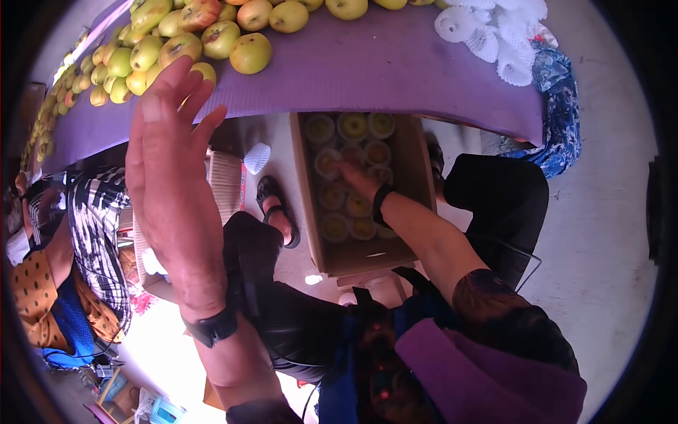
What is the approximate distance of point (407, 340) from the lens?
16.8 cm

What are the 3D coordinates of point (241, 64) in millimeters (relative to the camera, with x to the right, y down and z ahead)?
(-120, -191, 220)

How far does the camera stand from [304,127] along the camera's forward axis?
563 mm

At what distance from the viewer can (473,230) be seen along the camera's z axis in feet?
1.154

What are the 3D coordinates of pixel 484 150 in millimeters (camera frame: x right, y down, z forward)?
(620, -244, 700)

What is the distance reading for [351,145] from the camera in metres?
0.603

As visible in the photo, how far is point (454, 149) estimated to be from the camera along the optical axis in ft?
2.329

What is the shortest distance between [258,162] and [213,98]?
40.4 centimetres

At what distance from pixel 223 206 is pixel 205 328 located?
383 mm

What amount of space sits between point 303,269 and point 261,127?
0.509 metres

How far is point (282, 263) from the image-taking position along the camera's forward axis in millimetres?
701

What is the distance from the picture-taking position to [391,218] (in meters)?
0.390

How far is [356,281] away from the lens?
697 millimetres

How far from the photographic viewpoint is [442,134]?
2.335 ft

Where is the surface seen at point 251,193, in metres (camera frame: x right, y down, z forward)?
(-0.265, -0.054, 0.680)

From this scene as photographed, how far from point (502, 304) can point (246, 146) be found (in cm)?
76.7
